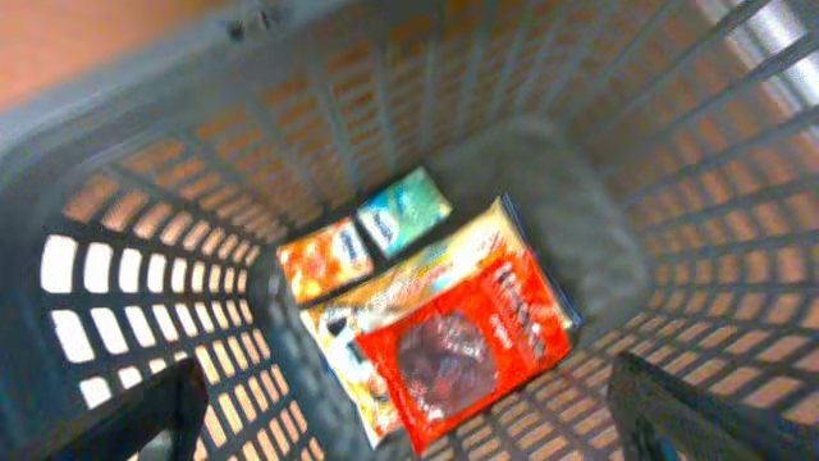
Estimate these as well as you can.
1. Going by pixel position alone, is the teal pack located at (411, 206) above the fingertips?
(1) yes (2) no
1
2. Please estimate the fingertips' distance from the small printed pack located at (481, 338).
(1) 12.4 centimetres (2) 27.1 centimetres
2
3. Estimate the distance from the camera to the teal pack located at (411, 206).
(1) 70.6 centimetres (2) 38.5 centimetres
2
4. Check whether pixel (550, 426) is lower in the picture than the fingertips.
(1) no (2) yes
2
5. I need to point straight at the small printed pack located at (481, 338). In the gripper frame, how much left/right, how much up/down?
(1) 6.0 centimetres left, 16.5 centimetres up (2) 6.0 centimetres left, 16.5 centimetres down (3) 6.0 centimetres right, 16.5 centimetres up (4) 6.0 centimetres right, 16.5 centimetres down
4
